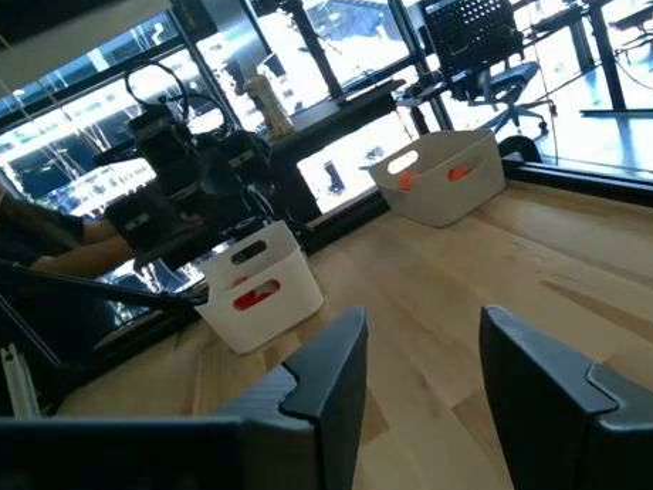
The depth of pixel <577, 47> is 346.4 cm.
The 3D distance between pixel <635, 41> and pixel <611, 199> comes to 376.1 cm.
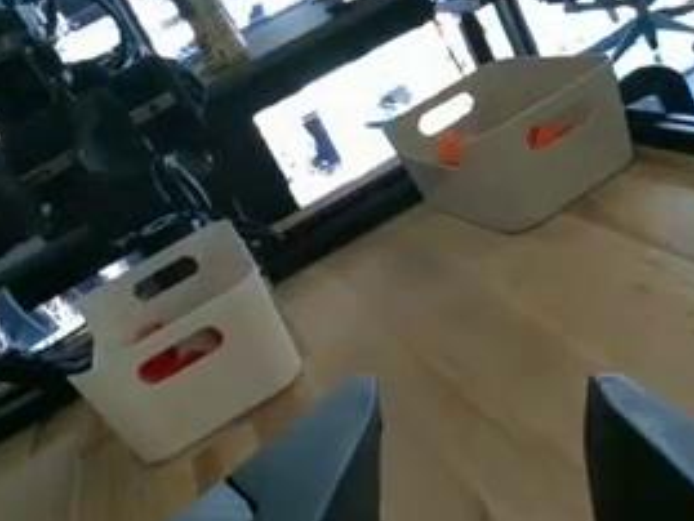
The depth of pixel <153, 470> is 55.9 cm.
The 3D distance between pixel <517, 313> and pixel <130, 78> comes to 29.7 cm.
